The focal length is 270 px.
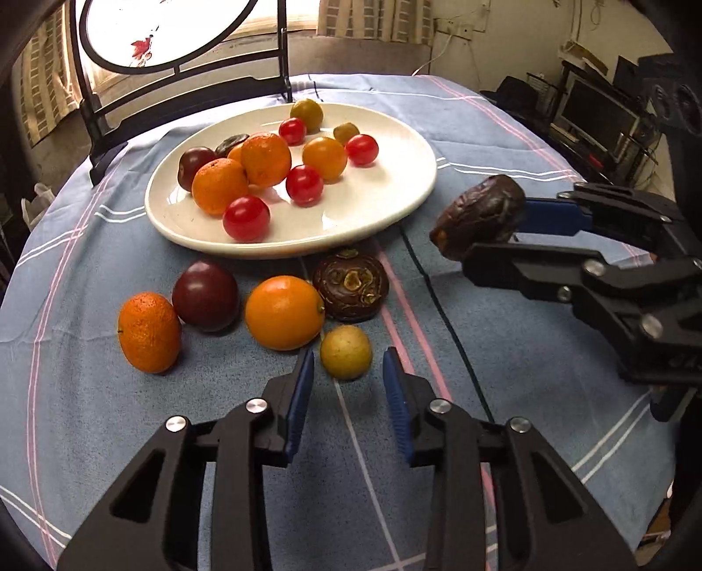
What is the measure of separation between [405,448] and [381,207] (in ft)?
0.55

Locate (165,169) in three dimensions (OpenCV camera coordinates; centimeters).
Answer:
(-17.3, -11.4, 19.6)

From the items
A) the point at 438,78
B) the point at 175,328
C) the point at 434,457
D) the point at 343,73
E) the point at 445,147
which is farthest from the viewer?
the point at 343,73

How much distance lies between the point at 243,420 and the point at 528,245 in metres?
0.11

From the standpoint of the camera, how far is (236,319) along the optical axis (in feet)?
0.48

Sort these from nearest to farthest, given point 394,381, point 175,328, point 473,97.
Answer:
1. point 394,381
2. point 175,328
3. point 473,97

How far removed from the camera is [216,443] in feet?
0.21

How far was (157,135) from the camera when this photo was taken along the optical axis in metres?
0.32

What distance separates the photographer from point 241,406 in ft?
0.25

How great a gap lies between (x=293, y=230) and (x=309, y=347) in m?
0.08

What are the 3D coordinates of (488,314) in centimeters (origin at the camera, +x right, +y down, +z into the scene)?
(9.0, 1.6, 15.5)

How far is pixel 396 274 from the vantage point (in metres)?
0.17

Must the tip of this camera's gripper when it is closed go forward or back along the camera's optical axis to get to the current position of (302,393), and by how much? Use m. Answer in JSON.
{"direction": "back", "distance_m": 0.040}

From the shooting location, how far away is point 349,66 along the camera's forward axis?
0.83 meters

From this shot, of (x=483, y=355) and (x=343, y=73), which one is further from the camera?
(x=343, y=73)

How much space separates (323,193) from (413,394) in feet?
0.56

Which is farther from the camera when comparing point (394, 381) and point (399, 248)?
point (399, 248)

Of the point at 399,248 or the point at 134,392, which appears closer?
the point at 134,392

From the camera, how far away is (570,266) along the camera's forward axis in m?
0.07

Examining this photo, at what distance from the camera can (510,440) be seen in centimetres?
5.7

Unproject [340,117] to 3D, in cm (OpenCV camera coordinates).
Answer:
(-0.8, -20.5, 27.7)

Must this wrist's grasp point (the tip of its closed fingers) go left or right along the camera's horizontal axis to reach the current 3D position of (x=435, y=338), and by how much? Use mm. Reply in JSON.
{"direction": "right", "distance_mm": 51}

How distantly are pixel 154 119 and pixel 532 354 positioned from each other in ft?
1.83

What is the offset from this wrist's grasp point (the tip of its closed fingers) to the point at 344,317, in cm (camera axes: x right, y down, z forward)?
(-0.1, -1.9, 1.3)

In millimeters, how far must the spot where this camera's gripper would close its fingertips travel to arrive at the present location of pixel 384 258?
77

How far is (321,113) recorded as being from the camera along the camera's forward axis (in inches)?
10.26

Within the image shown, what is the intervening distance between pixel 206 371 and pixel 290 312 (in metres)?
0.06
